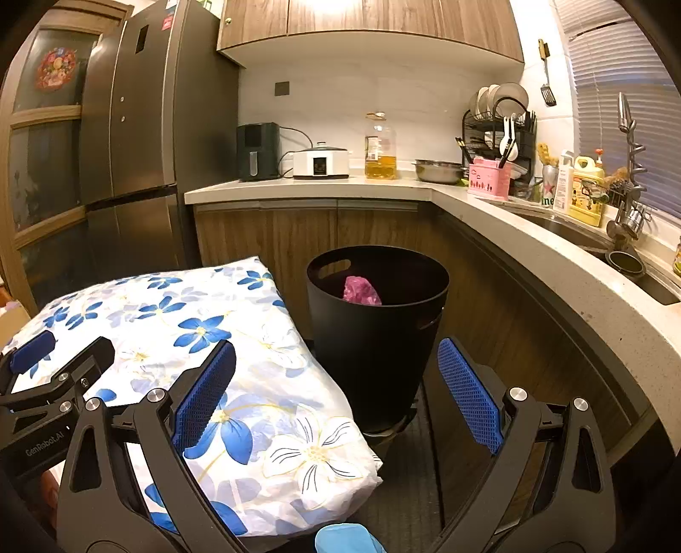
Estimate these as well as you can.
the spot at [481, 342] camera distance: 48cm
farther from camera (the spot at [224, 175] vs the spot at [199, 151]): the spot at [224, 175]
3D dist the spot at [199, 151] to the spot at [367, 177]: 81cm
Distance (the spot at [481, 342], the spot at [425, 355]): 20cm
nearest pick (the spot at [425, 355], the spot at [367, 177]): the spot at [425, 355]
Euclidean distance the spot at [224, 175] to the spot at [303, 171]: 48cm
